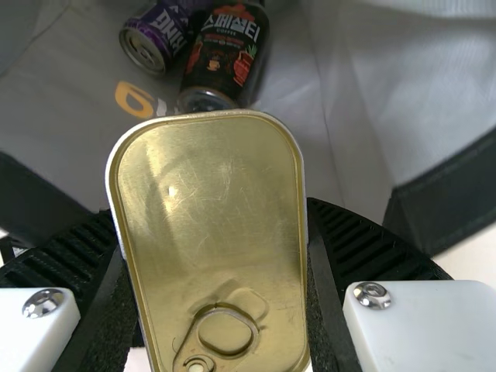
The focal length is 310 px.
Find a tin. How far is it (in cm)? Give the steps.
Pixel: (213, 225)
Edge pixels: (121, 243), (306, 240)
Apparent span = sqrt((306 - 121)^2 + (243 - 240)^2) = 185 px
Real span: about 5.5 cm
Distance = focal length * real span / apparent span = 310 * 5.5 / 185 = 9.2 cm
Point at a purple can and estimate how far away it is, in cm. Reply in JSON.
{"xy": [147, 40], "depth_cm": 28.2}
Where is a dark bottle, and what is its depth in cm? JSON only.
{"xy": [223, 56], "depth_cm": 27.4}
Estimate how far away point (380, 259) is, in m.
0.081
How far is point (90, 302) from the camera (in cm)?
7.0
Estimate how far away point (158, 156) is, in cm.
8.6
